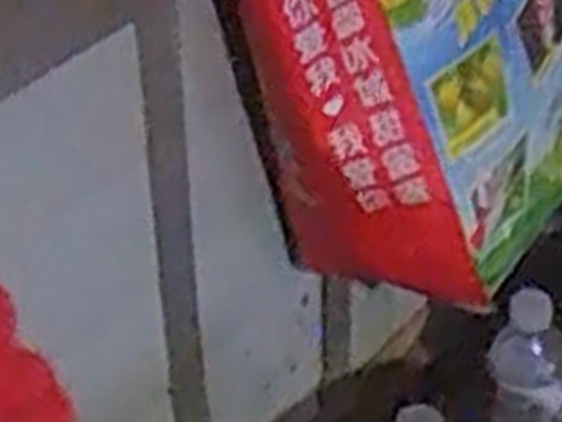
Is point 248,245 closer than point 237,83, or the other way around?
point 237,83

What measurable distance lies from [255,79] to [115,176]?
100 millimetres

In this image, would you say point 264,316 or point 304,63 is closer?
point 304,63

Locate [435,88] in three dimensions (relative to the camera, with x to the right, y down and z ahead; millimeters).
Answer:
(87, -69, 759)

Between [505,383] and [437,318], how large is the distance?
7.1cm

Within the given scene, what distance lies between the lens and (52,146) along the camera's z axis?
729 millimetres

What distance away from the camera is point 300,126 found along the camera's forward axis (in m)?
0.772

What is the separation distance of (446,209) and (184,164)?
0.158m

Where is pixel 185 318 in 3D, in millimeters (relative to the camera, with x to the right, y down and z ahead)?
(-61, 69, 853)

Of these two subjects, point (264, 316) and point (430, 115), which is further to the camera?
point (264, 316)

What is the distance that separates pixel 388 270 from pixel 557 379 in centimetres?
22.1

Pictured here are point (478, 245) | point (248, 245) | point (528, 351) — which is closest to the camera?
point (478, 245)

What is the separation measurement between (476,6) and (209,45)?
157 millimetres

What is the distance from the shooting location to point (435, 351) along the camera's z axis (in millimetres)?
1041

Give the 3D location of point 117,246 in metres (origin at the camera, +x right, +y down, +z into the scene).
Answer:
(-0.096, 0.021, 0.785)

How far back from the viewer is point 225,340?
935mm

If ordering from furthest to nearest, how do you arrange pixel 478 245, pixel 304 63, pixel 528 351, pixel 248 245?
pixel 528 351
pixel 248 245
pixel 478 245
pixel 304 63

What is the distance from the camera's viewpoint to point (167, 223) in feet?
2.669

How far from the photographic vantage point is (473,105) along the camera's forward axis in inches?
30.68

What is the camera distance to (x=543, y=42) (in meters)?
0.845

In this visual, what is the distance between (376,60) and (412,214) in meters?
0.103

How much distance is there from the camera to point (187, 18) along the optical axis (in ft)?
2.465

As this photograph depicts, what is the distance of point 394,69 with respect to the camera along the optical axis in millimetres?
749
